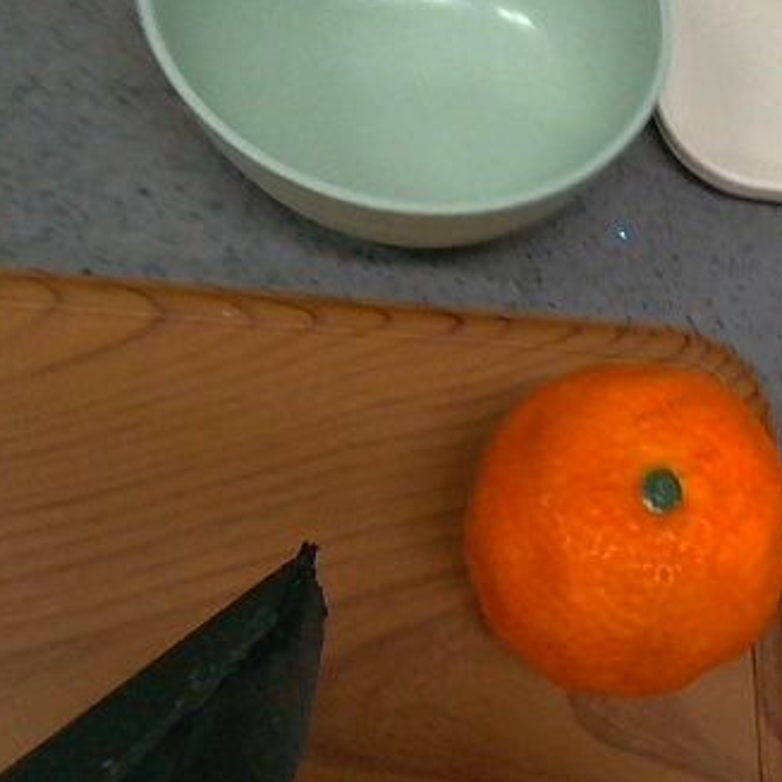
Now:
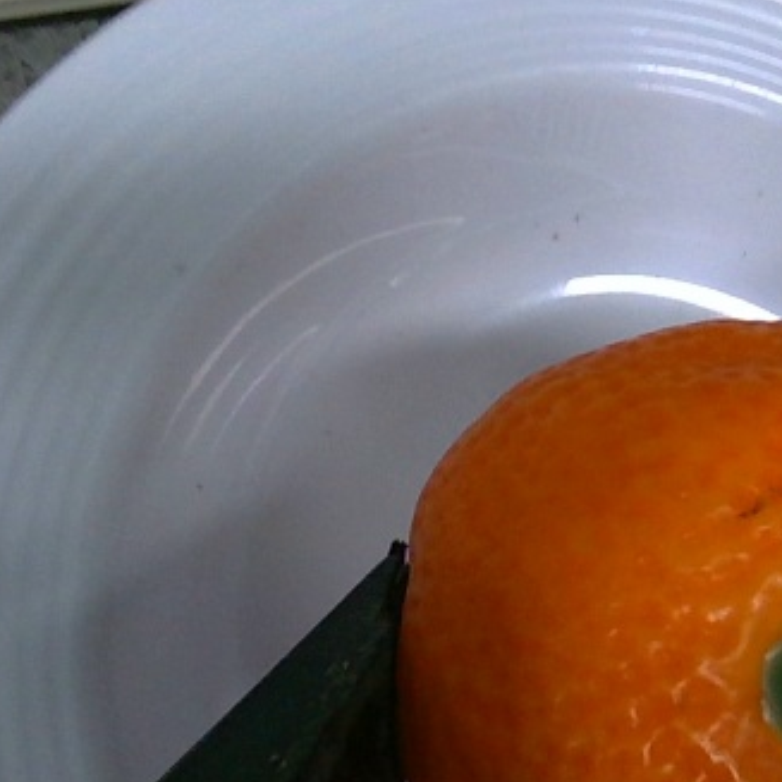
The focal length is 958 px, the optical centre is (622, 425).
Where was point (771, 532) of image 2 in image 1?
moved
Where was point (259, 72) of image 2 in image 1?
out of view
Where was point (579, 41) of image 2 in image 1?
out of view
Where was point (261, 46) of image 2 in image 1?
out of view
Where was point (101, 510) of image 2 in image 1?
out of view
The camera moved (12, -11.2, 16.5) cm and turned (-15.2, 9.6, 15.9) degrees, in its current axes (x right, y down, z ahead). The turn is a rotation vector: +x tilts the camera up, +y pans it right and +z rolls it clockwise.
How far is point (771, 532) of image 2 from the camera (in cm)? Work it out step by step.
In image 1: it moved, so can't triangulate
Estimated depth ≈ 7.4 cm
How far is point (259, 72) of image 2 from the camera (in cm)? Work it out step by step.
In image 1: out of view, so can't triangulate
Estimated depth ≈ 12.7 cm
